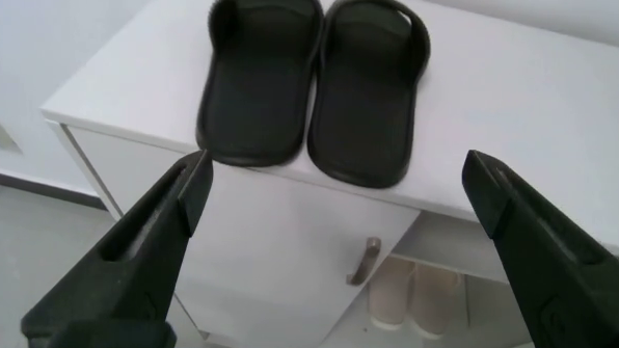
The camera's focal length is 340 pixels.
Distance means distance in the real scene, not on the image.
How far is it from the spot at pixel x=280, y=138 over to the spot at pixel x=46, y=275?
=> 103.8 cm
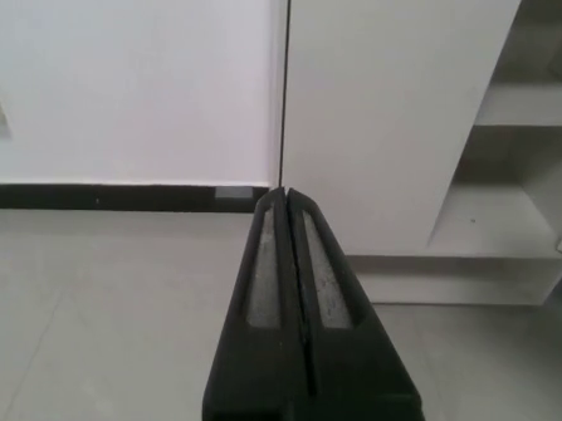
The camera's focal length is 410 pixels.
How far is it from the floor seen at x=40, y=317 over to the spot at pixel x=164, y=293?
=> 22.8 cm
